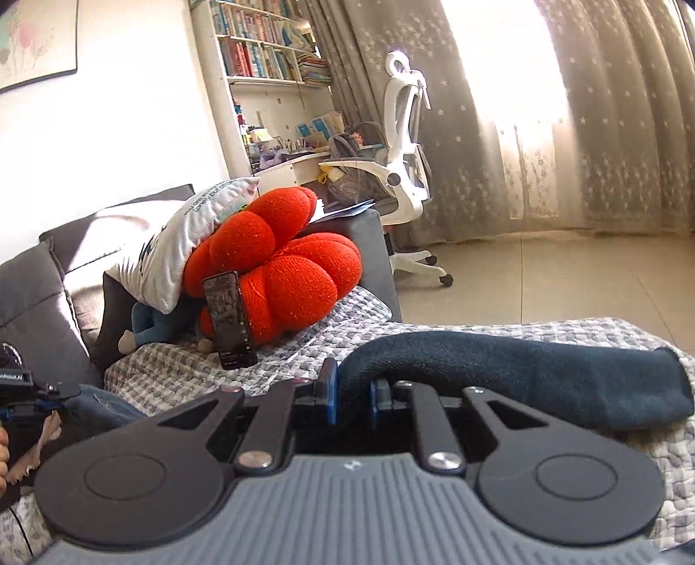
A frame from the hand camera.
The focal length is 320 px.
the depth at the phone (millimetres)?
Approximately 515 millimeters

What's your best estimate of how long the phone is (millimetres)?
Approximately 163 millimeters

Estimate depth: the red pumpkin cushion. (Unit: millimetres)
Approximately 544 millimeters

